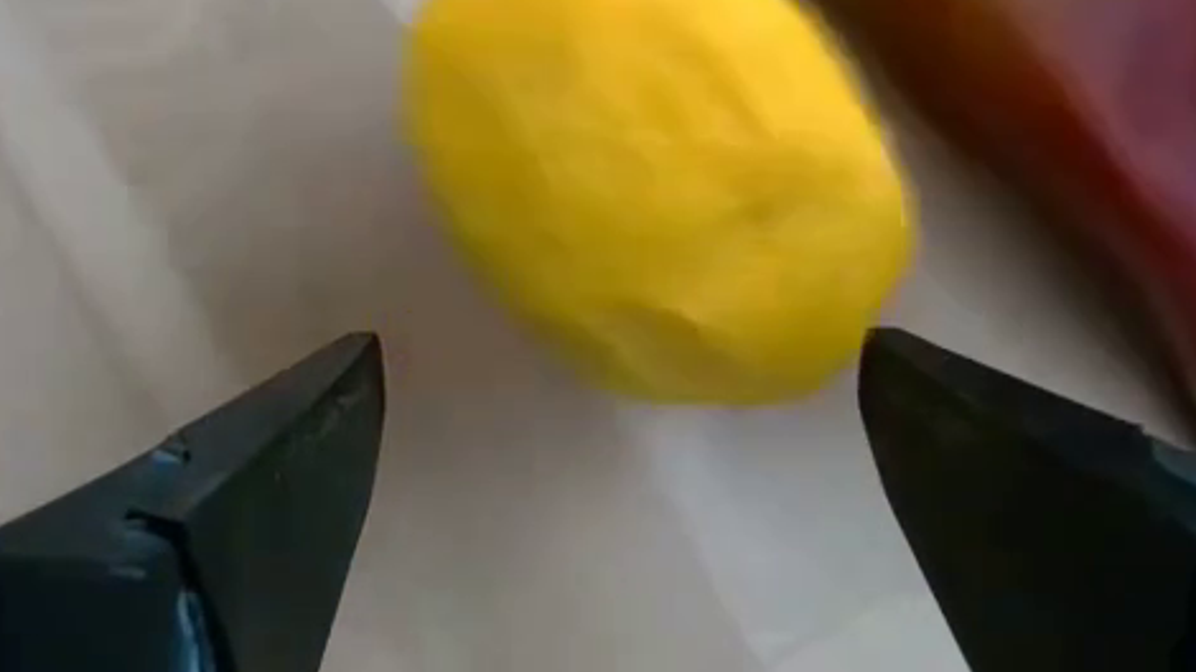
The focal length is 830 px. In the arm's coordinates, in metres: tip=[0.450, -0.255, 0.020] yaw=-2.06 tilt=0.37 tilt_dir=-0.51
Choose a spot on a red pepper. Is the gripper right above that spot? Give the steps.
Red pepper: at (1092, 82)
Where the gripper would land: (613, 376)
Offset right in the image ≈ 0.051 m
Offset up in the image ≈ 0.035 m
Image right, in the arm's axes = (cos(yaw), sin(yaw)) = (cos(-2.06), sin(-2.06)) = (-0.470, -0.883)
Image up, in the arm's axes = (-sin(yaw), cos(yaw)) = (0.883, -0.470)
Move = offset right * image right + offset up * image up = 0.051 * (-0.470, -0.883) + 0.035 * (0.883, -0.470) = (0.007, -0.061) m
Target = tip + move = (0.450, -0.255) + (0.007, -0.061) = (0.457, -0.316) m
Distance to move = sqrt(0.007^2 + (-0.061)^2) = 0.061 m
Lined up (within 0.02 m)? 0.061 >= 0.02, so no
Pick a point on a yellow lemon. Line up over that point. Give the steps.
Yellow lemon: at (650, 143)
Where the gripper would land: (613, 376)
Offset right in the image ≈ 0.000 m
Offset up in the image ≈ 0.027 m
Image right, in the arm's axes = (cos(yaw), sin(yaw)) = (cos(-2.06), sin(-2.06)) = (-0.470, -0.883)
Image up, in the arm's axes = (-sin(yaw), cos(yaw)) = (0.883, -0.470)
Move = offset right * image right + offset up * image up = 0.000 * (-0.470, -0.883) + 0.027 * (0.883, -0.470) = (0.024, -0.013) m
Target = tip + move = (0.450, -0.255) + (0.024, -0.013) = (0.474, -0.268) m
Distance to move = sqrt(0.024^2 + (-0.013)^2) = 0.027 m
Lined up already (within 0.02 m)? 0.027 >= 0.02, so no
